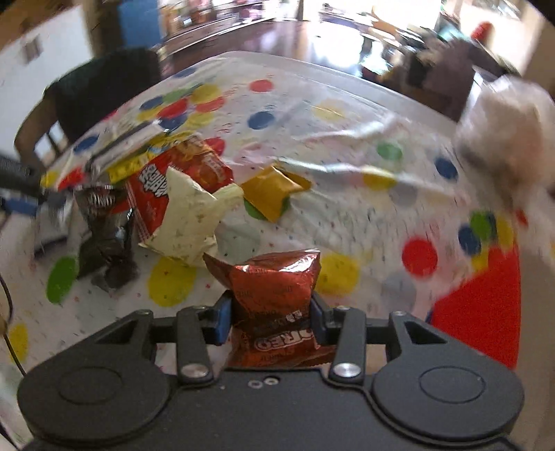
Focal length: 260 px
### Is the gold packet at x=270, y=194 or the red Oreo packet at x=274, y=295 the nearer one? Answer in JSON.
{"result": "red Oreo packet"}

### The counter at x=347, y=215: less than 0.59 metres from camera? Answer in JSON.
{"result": true}

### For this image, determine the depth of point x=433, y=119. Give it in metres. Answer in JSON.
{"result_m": 0.396}

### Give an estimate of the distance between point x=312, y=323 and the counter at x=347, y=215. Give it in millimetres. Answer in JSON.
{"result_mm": 165}

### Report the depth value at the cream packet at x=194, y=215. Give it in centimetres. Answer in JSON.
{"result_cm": 18.8}

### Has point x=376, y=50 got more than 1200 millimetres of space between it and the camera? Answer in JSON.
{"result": true}

